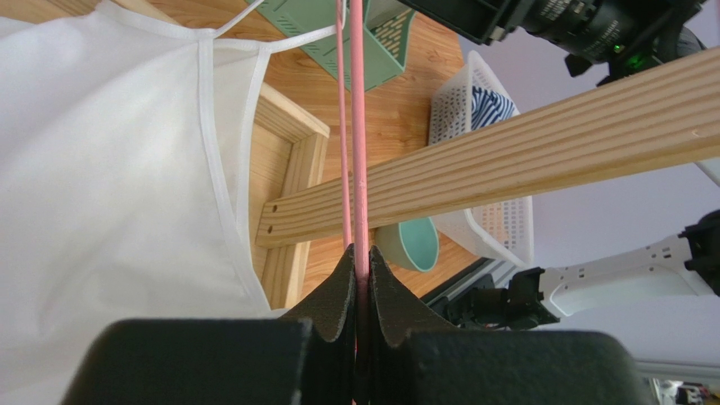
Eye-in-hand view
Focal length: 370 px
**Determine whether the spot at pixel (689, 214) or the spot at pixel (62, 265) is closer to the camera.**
The spot at pixel (62, 265).

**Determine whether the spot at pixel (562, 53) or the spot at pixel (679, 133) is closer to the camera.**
The spot at pixel (679, 133).

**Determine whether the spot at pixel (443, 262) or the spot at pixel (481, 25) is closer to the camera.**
The spot at pixel (481, 25).

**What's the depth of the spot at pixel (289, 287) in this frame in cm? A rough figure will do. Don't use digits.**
Thirty-three centimetres.

